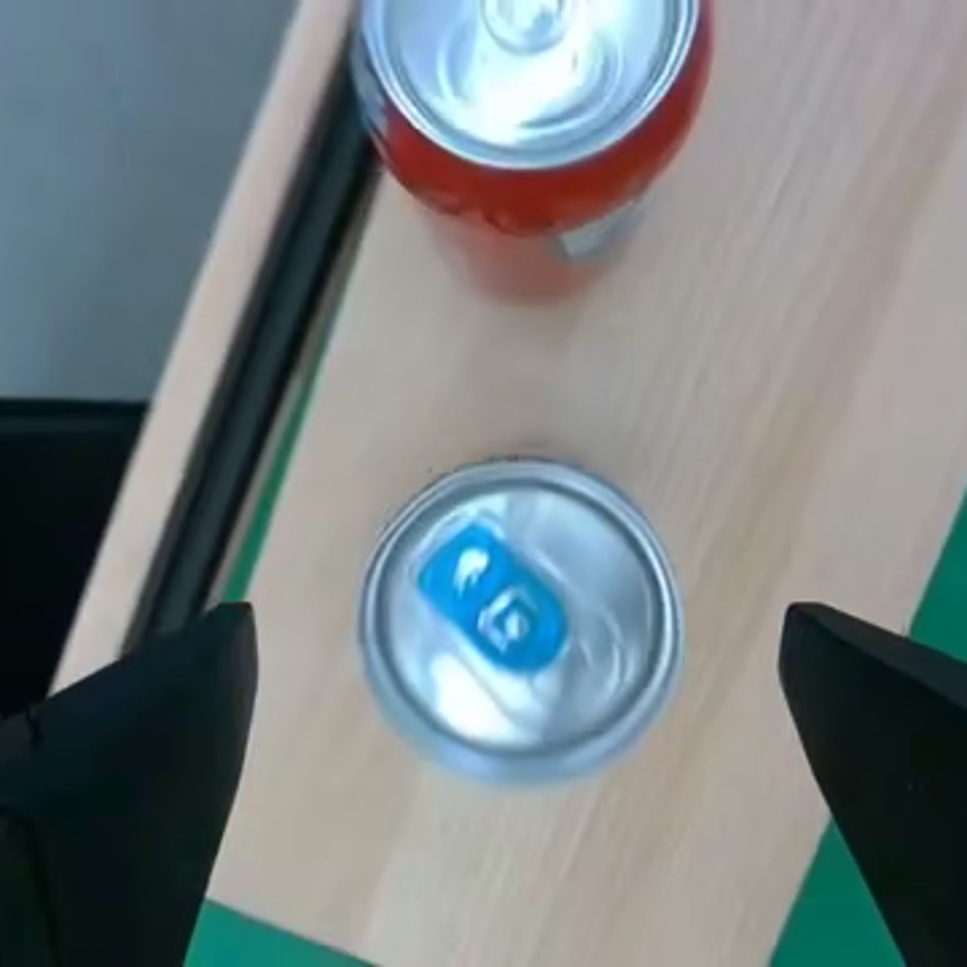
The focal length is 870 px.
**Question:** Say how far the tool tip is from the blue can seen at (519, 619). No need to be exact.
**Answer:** 39 mm.

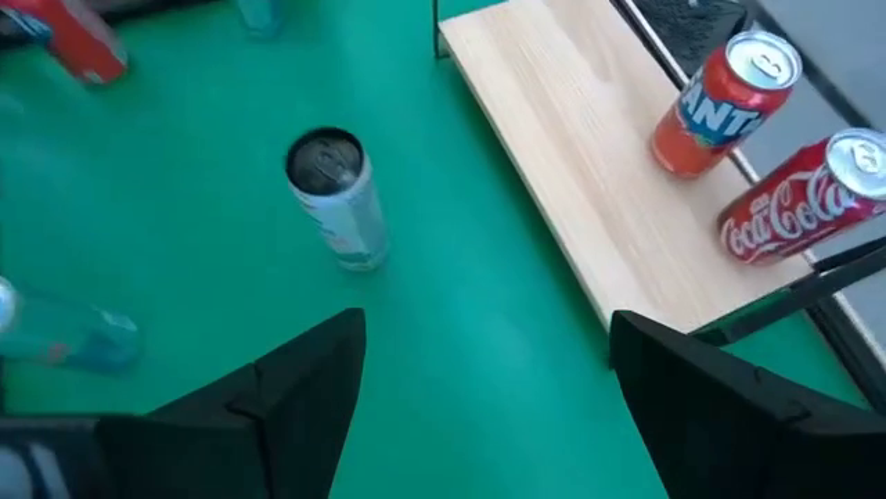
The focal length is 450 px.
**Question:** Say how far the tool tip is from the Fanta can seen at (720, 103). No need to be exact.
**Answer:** 324 mm.

